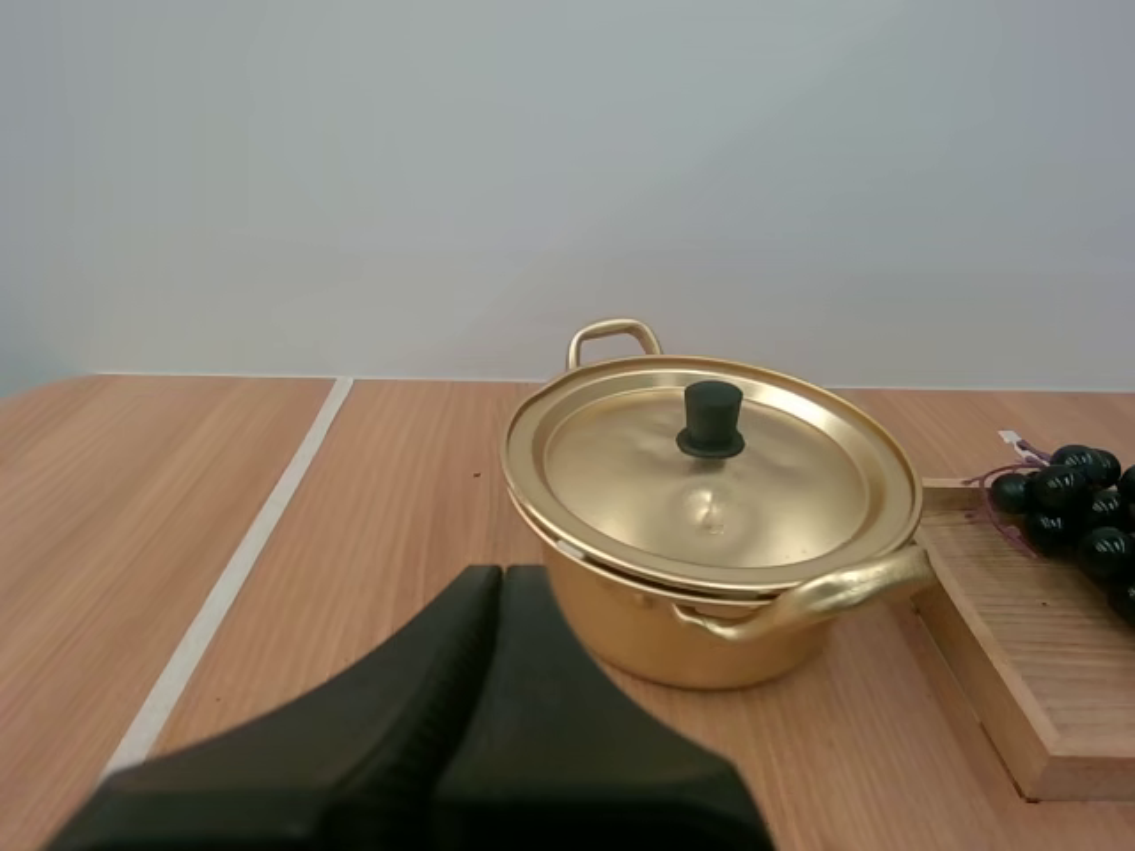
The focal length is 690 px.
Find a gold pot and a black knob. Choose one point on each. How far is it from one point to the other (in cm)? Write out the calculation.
Gold pot: pixel (719, 506), depth ~ 25.8 cm
Black knob: pixel (712, 435), depth ~ 27.8 cm
Difference across the image ~ 2.6 cm
Depth difference = 27.8 - 25.8 = 2.0 cm
Distance = sqrt(difference across the image**2 + depth difference**2) = sqrt(2.6**2 + 2.0**2) = 3.3 cm
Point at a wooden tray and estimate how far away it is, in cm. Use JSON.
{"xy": [1034, 646], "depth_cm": 28.6}
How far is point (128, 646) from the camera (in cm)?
28.6
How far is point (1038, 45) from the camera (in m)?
0.388
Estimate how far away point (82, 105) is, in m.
0.401
